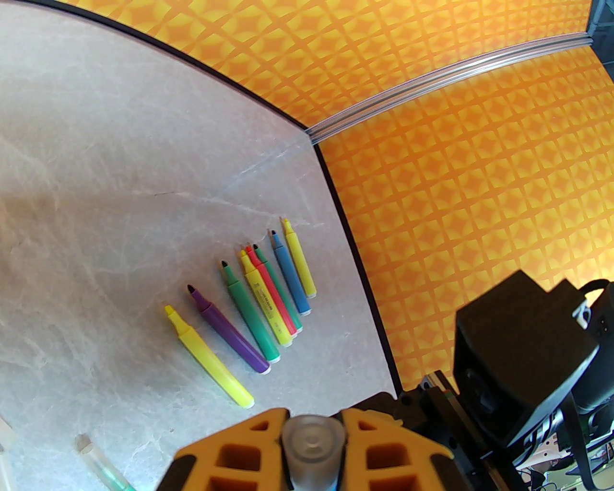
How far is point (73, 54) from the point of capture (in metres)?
0.205

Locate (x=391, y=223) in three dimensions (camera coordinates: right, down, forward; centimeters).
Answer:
(20.6, -8.1, 74.8)

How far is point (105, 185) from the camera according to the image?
229 mm

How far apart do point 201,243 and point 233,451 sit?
0.895 feet

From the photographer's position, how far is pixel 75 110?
0.207 metres

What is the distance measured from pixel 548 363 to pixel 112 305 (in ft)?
0.830

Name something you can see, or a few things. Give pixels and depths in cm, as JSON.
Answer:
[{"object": "translucent pen cap", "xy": [312, 446], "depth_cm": 6.7}, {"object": "table", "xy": [120, 144], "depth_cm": 25.3}]

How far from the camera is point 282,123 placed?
2.052 feet

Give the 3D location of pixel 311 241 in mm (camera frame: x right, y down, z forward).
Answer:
(10, -27, 546)

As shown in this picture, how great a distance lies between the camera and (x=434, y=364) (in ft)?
2.330

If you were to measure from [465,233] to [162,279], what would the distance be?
0.645 metres

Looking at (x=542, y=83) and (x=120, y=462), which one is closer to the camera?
(x=120, y=462)

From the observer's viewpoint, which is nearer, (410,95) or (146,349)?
(146,349)

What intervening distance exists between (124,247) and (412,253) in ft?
2.089

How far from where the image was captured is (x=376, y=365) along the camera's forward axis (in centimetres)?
61.8

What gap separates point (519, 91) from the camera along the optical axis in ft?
1.881

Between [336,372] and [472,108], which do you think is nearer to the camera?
[336,372]

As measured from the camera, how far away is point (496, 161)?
0.625m
